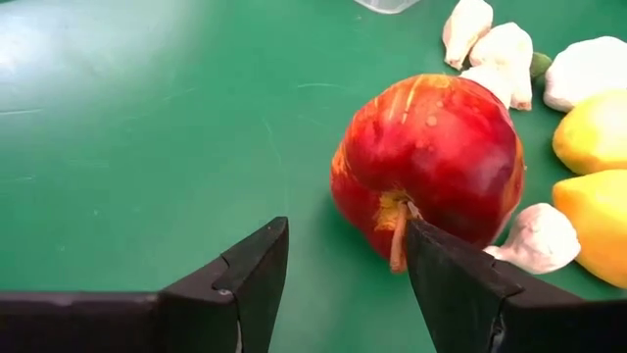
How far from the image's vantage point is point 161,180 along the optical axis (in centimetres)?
15.4

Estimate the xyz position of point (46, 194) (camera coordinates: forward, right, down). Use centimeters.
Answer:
(14.1, -12.1, 0.7)

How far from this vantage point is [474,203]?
10.1 cm

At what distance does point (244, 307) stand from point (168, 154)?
122mm

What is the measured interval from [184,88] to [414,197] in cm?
15.5

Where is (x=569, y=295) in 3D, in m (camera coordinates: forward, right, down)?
(0.059, 0.047, 0.022)

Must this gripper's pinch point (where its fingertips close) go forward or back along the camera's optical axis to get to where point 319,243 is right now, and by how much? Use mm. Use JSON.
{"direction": "forward", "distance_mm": 41}

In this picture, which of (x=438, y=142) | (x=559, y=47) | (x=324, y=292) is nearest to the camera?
(x=438, y=142)

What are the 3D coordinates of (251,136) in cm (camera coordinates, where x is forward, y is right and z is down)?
(17.9, -3.7, -2.4)

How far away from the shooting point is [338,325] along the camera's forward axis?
0.132 metres

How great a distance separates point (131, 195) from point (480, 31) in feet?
0.903

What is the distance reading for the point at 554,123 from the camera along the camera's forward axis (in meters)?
0.241

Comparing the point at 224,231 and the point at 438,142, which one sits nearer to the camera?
the point at 438,142

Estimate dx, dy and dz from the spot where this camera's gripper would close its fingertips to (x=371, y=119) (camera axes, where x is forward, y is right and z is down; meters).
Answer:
(0.002, 0.009, -0.040)

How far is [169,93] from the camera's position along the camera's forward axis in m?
0.188

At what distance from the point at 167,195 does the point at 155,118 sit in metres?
0.052

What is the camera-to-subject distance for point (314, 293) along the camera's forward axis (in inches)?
5.39

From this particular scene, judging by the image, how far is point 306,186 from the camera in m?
0.167

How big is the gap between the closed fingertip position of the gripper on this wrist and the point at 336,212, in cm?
5.2

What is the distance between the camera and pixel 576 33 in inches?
13.62

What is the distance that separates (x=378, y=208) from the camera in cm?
11.8

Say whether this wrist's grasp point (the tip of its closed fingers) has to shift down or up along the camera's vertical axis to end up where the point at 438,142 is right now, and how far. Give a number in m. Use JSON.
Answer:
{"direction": "up", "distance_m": 0.031}

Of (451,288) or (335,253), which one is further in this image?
(335,253)

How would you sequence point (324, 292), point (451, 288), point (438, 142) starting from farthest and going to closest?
point (324, 292) > point (438, 142) > point (451, 288)

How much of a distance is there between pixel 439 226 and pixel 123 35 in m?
0.229

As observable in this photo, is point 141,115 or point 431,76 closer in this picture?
point 431,76
